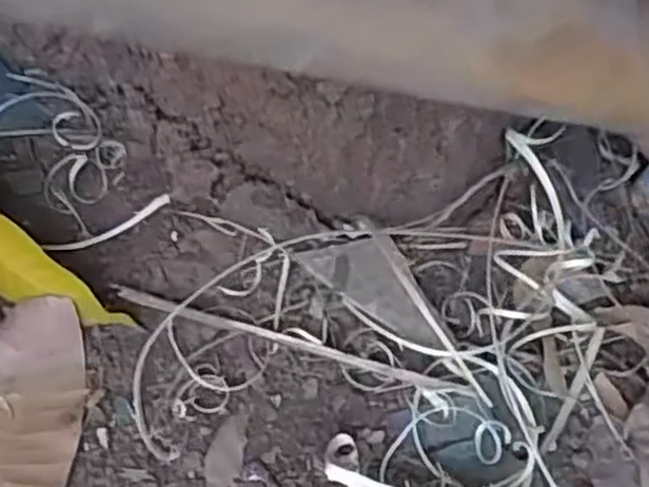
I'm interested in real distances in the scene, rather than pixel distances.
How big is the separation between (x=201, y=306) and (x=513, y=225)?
0.175m

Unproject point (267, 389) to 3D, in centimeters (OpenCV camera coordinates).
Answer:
(-2.6, 6.5, 36.5)

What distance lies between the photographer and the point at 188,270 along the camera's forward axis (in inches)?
15.25

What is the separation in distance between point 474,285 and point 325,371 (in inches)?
3.72

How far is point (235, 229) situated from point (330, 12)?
0.245 meters

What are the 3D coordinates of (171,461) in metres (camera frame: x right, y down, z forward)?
(-0.063, 0.090, 0.337)

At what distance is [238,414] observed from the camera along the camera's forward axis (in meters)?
0.356

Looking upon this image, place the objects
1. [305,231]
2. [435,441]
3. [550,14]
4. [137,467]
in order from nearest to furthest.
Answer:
1. [550,14]
2. [137,467]
3. [435,441]
4. [305,231]

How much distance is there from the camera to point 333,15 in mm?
164

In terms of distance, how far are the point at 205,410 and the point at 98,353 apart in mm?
55

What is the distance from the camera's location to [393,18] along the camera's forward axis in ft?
0.572

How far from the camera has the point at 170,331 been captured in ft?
1.199

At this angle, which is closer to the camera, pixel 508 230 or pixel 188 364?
pixel 188 364

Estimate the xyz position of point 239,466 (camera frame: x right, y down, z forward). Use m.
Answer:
(-0.036, 0.094, 0.344)

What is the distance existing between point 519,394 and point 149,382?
17.0 centimetres

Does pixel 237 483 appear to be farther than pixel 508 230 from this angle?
No

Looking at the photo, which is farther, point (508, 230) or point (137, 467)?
point (508, 230)

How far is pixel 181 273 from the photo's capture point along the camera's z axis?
1.265 ft

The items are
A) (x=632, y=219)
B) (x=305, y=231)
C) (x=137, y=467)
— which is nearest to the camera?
(x=137, y=467)

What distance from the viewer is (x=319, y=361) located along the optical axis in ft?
1.239

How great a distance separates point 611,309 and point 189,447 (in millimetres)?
217

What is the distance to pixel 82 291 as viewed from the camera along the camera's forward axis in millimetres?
352

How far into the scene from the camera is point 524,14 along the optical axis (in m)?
0.199
